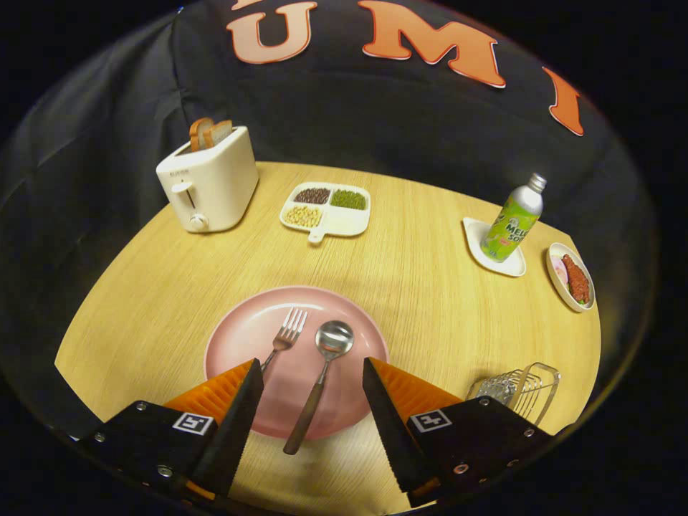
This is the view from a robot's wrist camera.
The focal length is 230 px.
**Question:** From the camera's point of view, is the spoon at x=317, y=383 or the white coaster at x=474, y=238 farther away?
A: the white coaster
B: the spoon
**Answer:** A

**Question:** Find the real distance, not the image one, between the surface at x=195, y=366 and the spoon at x=317, y=383.
A: 0.246 metres
B: 0.159 metres
C: 0.103 metres
**Answer:** B

**Question:** Need depth of the round wooden worktop at x=421, y=286 from the camera.
A: 0.189 metres
B: 0.105 metres
C: 0.613 metres
D: 0.340 metres
**Answer:** D

**Question:** Which is at less depth: the white toaster at x=211, y=187 or the fork at x=286, y=335?
A: the white toaster
B: the fork
**Answer:** B

**Question:** How much more distant from the viewpoint is the surface at x=249, y=156 than the pink plate at x=250, y=330?
A: 0.149 metres
B: 0.075 metres
**Answer:** A

**Question:** So how far is the white coaster at x=474, y=238 from the pink plate at x=250, y=330?
A: 3.140 metres
B: 0.435 metres
C: 0.841 metres
D: 1.625 metres
**Answer:** B

**Question:** How far is it from the fork at x=286, y=335 over to the round wooden worktop at x=421, y=286?
A: 0.144 metres
B: 0.210 metres
**Answer:** B

**Question:** Report the depth value at the surface at x=285, y=264.
A: 0.206 metres
B: 0.119 metres
C: 0.356 metres
**Answer:** C

